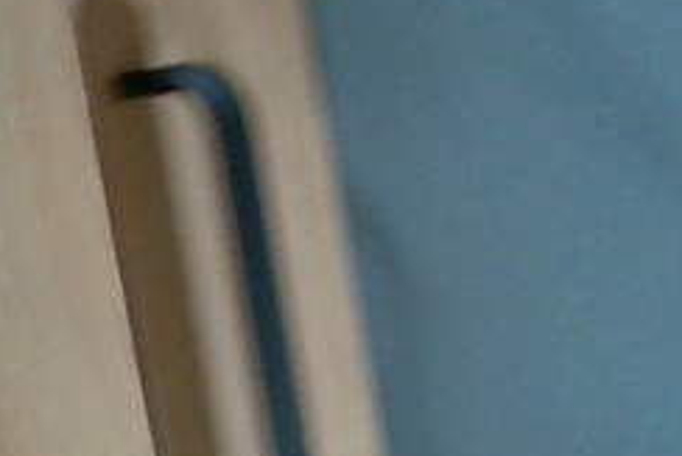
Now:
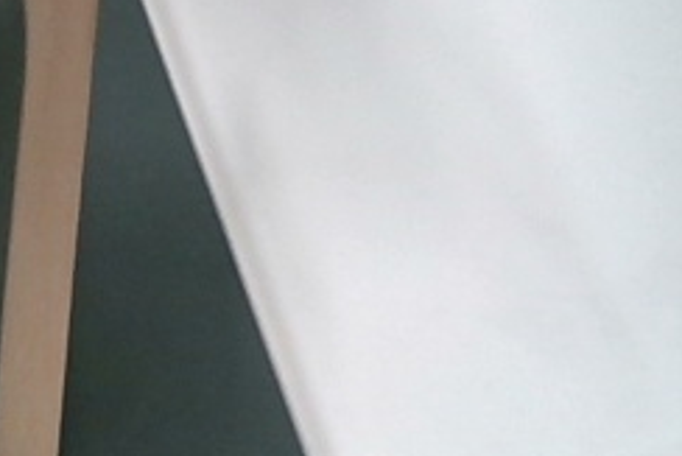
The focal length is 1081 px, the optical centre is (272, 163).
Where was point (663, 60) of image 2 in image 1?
out of view
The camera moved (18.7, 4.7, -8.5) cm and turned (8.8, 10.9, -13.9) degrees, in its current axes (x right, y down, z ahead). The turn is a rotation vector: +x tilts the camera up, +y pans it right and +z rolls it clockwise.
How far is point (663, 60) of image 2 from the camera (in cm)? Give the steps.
Same point in image 1: out of view, so can't triangulate
Depth ≈ 34.4 cm
